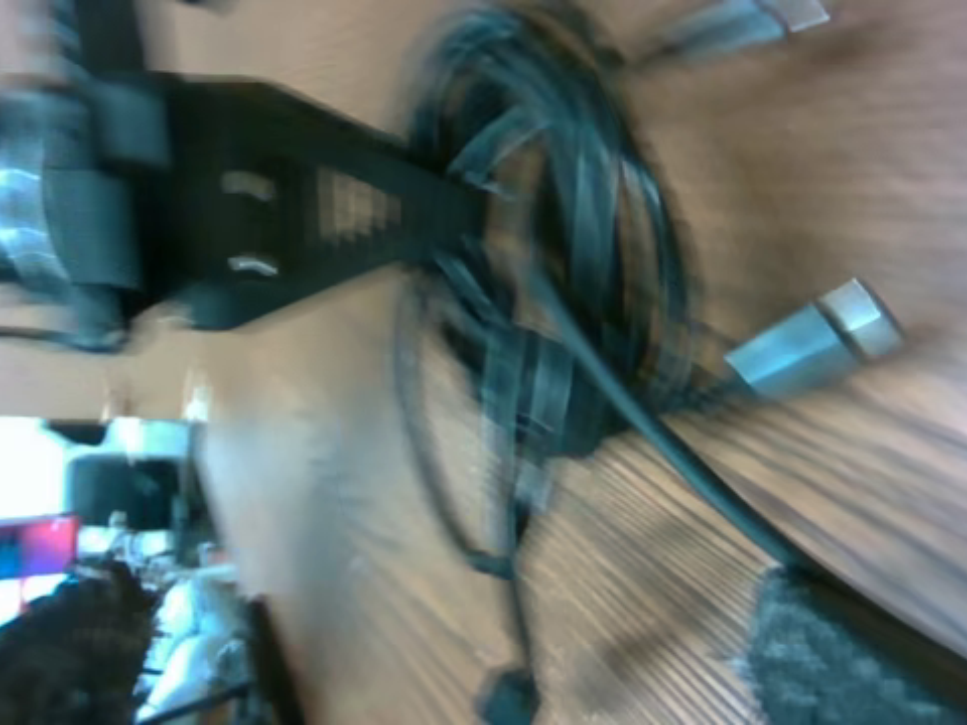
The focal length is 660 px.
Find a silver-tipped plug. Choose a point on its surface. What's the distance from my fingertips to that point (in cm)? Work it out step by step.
Where the fingertips would meet: at (457, 599), depth ~ 9.5 cm
Silver-tipped plug: at (839, 333), depth ~ 13.1 cm
Ahead = object depth - fingertip depth = 13.1 - 9.5 = 3.6 cm
Right of the fingertips ~ 7.7 cm
Down from the fingertips ~ -4.0 cm
Distance = sqrt(ahead**2 + right**2 + down**2) = sqrt(3.6**2 + 7.7**2 + (-4.0)**2) = 9.4 cm
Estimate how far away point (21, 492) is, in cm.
300.4
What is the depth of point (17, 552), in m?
2.63
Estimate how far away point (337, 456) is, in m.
0.41
